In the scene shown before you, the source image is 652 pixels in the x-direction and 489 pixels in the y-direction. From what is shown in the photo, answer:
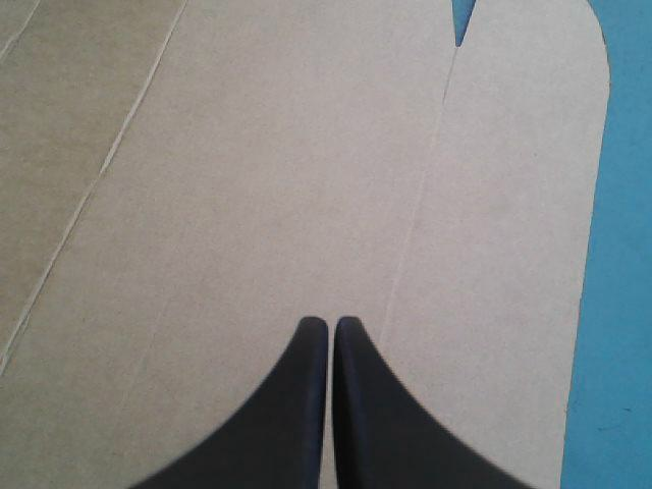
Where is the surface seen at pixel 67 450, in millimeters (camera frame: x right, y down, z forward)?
(-125, 112, 247)

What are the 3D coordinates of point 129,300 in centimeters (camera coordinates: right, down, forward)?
(-10.5, 4.3, 27.3)

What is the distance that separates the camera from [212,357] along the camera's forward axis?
265 millimetres

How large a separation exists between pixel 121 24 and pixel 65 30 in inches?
1.40

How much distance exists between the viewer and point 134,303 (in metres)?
0.27

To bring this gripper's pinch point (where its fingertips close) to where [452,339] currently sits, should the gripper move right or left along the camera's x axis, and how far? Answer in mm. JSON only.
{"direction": "right", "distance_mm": 68}

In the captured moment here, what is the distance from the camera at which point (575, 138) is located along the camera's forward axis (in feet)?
1.04

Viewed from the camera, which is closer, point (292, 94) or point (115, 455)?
point (115, 455)

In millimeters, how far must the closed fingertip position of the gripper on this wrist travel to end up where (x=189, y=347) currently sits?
164

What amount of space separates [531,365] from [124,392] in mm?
212

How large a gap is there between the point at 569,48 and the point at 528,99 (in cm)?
5.2

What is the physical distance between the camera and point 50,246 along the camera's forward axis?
281 mm

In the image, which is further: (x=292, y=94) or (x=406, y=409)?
(x=292, y=94)

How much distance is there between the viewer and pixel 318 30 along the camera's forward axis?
339 millimetres

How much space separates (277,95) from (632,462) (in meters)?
0.28

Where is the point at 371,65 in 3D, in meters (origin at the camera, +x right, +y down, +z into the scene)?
(0.031, -0.102, 0.331)

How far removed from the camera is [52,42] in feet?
1.07

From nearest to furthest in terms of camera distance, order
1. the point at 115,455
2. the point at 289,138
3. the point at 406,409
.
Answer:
the point at 406,409, the point at 115,455, the point at 289,138

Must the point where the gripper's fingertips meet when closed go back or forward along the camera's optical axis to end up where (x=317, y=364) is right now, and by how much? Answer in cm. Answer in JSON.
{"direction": "back", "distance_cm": 2.8}

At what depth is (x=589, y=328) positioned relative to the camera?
279 mm

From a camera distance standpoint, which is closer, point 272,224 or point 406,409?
point 406,409

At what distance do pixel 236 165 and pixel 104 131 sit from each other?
0.08 metres

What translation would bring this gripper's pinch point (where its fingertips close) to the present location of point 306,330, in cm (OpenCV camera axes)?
(-0.5, -0.8, -1.3)

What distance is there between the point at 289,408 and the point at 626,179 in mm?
302

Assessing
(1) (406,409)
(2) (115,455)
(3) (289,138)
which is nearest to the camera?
(1) (406,409)

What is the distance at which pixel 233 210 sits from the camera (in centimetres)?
29.3

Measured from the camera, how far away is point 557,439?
0.26 meters
